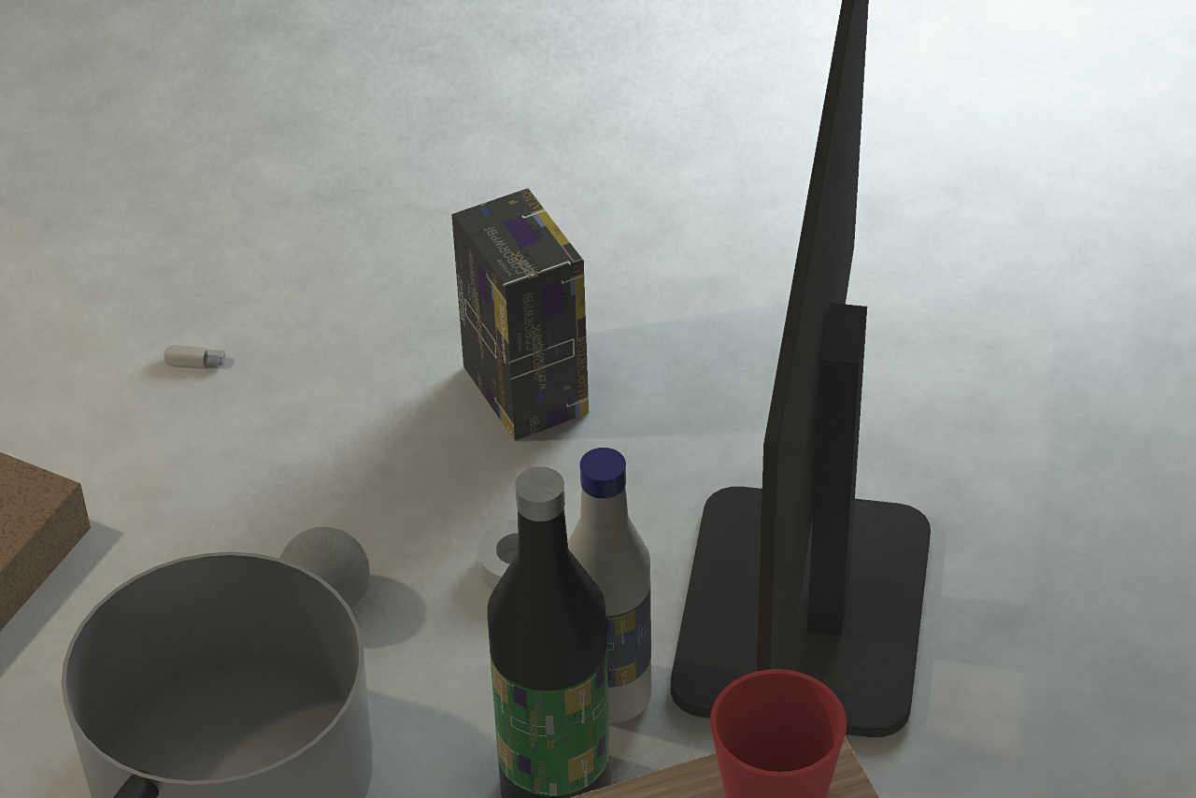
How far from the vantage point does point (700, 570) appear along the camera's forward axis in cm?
199.5

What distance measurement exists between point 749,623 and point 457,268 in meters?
0.365

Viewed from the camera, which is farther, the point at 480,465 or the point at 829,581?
the point at 480,465

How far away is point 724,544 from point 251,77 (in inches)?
27.96

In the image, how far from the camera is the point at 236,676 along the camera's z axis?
194.0 centimetres

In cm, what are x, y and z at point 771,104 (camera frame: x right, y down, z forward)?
(15.3, -26.0, 239.8)

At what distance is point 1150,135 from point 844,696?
2.283 feet

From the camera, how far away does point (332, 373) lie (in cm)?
216.7

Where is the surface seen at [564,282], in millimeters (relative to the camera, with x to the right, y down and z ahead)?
(-25, -86, 2021)

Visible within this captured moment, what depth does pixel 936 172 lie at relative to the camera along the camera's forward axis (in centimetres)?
232.7

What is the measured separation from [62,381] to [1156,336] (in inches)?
34.40

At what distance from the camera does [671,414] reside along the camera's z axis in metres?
2.125

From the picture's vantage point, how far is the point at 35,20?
2510 mm

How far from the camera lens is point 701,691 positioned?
75.37 inches

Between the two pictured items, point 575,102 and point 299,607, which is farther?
point 575,102

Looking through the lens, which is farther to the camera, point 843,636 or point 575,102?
point 575,102

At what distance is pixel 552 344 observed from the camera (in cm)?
205.7
